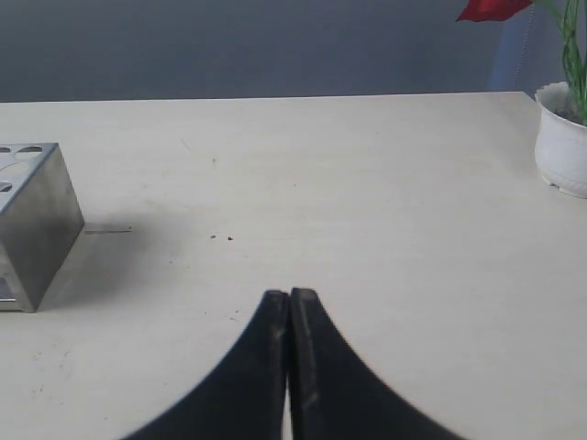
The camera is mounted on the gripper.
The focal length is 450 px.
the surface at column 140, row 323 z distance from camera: 333 millimeters
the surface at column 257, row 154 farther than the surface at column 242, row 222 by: 102 millimeters
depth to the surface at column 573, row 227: 415 millimeters
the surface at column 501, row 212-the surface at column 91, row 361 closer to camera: the surface at column 91, row 361
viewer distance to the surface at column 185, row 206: 448 millimeters
